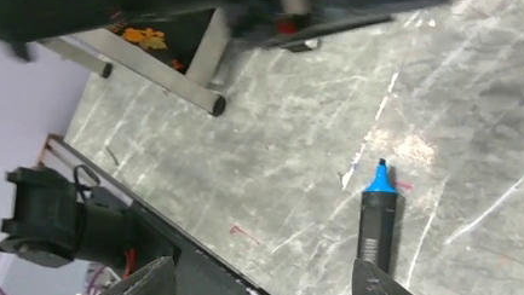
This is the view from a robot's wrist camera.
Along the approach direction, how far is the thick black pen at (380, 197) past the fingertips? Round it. About 6 in.
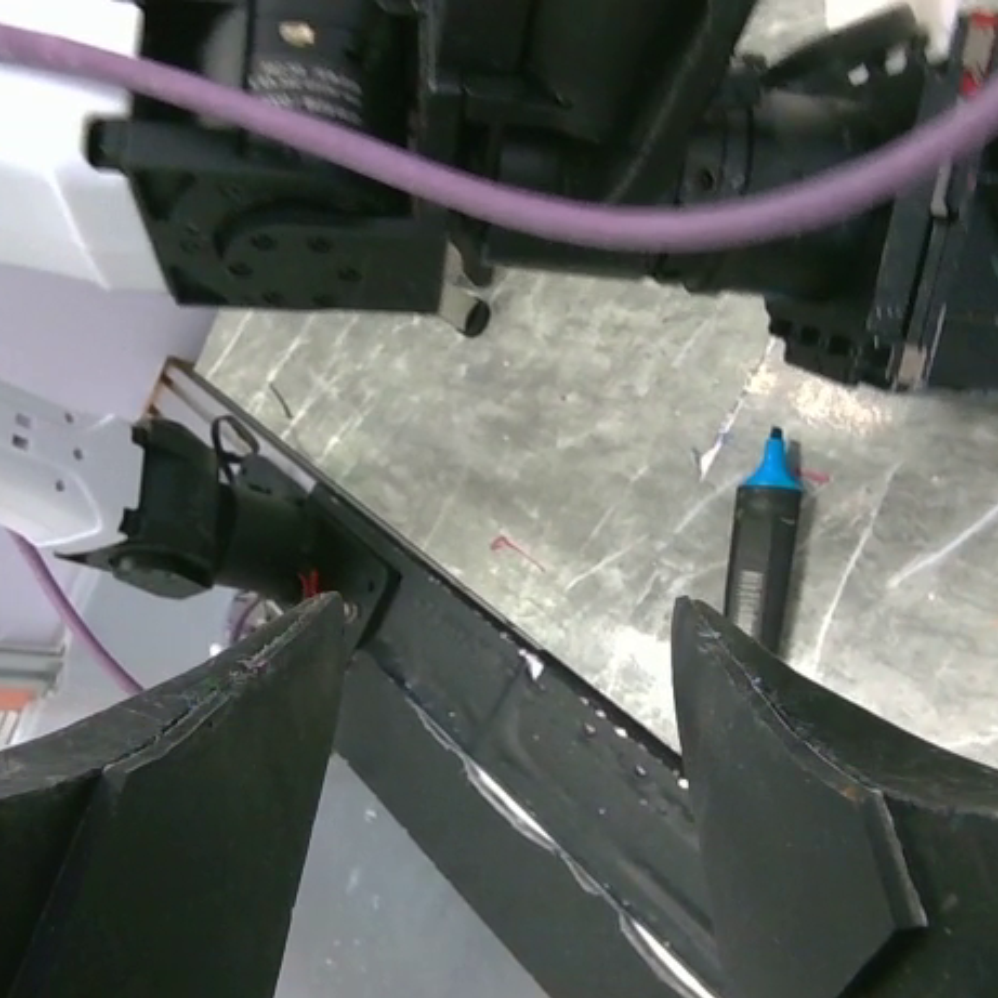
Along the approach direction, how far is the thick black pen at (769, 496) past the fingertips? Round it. About 6 in.
